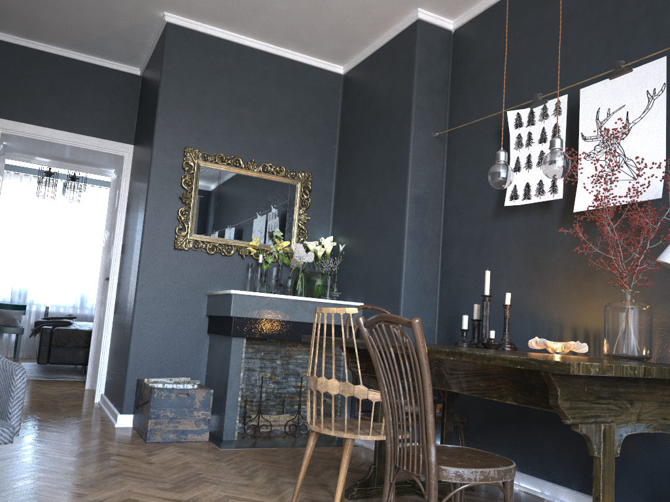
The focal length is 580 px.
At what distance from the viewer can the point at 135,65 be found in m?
5.23

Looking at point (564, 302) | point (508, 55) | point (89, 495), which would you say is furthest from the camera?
point (508, 55)

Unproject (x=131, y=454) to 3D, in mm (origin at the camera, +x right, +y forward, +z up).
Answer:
(-1115, 3184, -1068)

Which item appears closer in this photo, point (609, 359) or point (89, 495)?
point (609, 359)

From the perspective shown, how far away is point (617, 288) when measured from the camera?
8.97 ft

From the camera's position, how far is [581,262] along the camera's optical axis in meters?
2.93

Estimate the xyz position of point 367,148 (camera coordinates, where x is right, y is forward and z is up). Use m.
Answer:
(0.25, 4.46, 0.86)

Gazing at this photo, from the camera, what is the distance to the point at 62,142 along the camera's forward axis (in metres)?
4.98

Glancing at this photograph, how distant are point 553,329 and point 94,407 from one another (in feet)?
11.7

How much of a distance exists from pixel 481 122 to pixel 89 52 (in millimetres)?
3466

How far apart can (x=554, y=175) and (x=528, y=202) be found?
0.88 m

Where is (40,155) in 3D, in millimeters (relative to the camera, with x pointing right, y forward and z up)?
(-2852, 5614, 1017)

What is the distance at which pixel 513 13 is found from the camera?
3609 mm

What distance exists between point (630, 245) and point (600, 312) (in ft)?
1.14

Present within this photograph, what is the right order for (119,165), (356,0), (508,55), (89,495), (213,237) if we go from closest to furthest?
(89,495)
(508,55)
(356,0)
(213,237)
(119,165)

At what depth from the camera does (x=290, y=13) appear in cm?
418

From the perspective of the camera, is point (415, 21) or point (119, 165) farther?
point (119, 165)

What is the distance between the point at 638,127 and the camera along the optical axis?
2628 millimetres

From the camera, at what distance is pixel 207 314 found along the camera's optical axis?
14.0 feet

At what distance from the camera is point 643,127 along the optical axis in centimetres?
261

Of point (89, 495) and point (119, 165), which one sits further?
point (119, 165)

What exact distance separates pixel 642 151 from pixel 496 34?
1.53m

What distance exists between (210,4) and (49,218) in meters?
6.10
